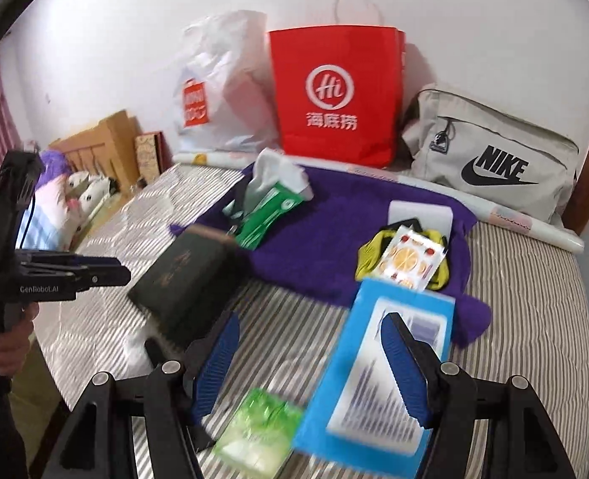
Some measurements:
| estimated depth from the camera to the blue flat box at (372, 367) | 16.0 cm |
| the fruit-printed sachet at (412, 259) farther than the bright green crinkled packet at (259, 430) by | 9.1 cm |
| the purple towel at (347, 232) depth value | 34.3 cm |
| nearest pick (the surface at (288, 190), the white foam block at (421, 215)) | the white foam block at (421, 215) |
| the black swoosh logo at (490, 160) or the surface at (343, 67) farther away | the surface at (343, 67) |
